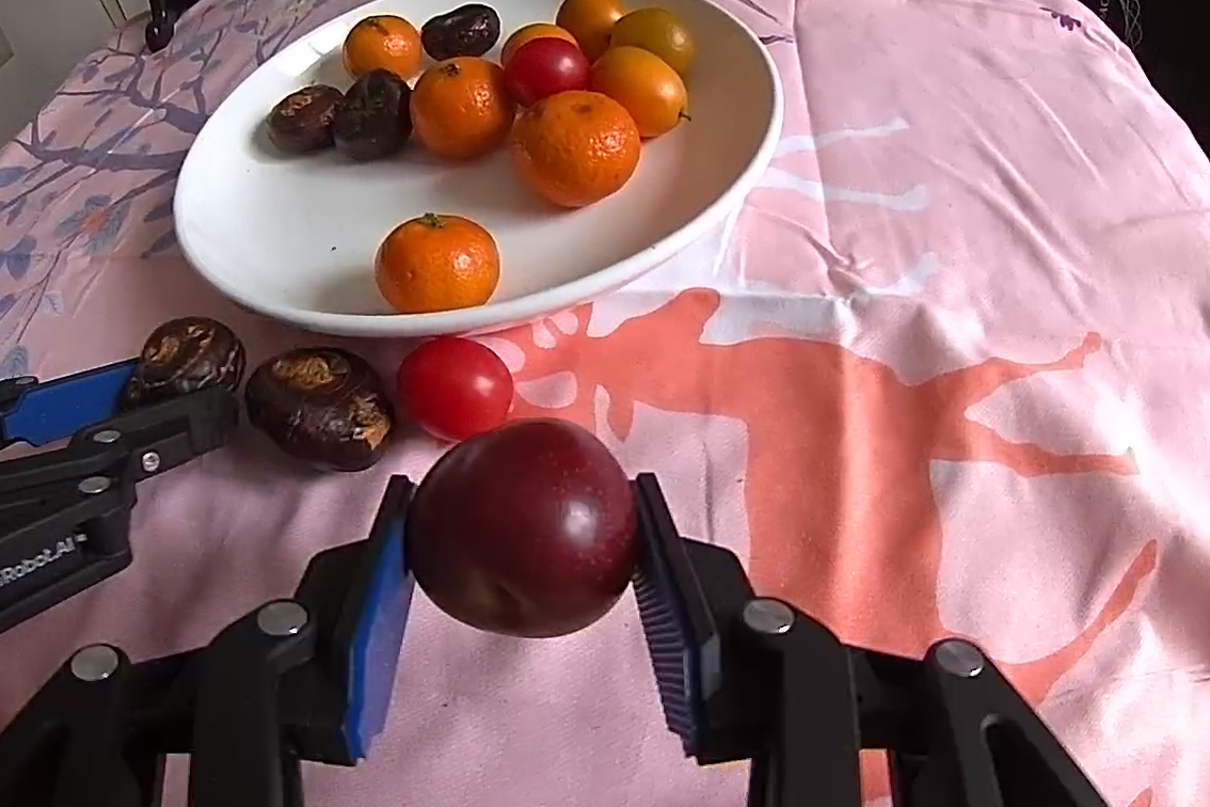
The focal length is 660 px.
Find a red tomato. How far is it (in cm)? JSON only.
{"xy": [457, 389], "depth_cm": 17.8}
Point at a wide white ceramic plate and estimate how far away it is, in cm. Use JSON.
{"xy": [284, 235], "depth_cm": 25.7}
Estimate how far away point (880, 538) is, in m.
0.148
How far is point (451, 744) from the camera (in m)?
0.137
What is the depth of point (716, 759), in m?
0.065
